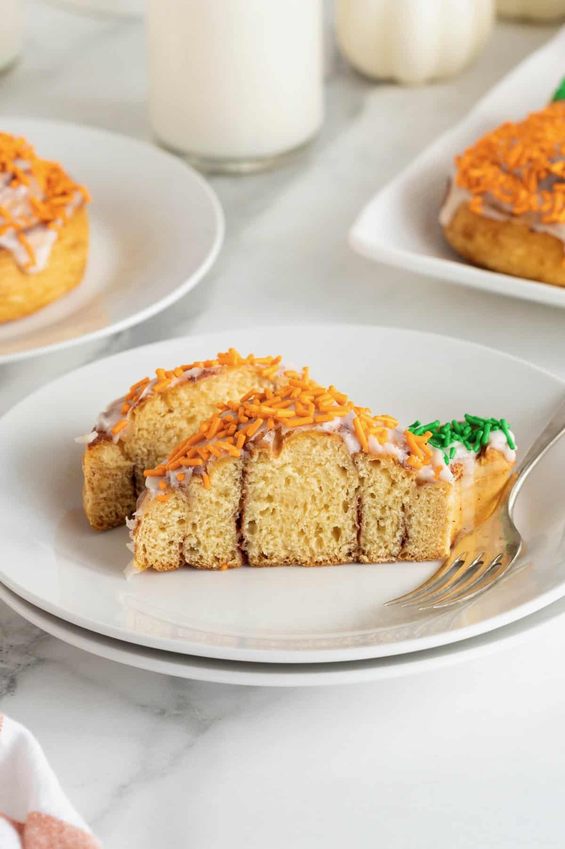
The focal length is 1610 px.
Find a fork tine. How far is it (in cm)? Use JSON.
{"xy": [446, 582], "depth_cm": 41.6}
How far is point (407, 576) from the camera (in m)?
0.424
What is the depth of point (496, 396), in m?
0.476
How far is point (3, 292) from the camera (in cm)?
54.5
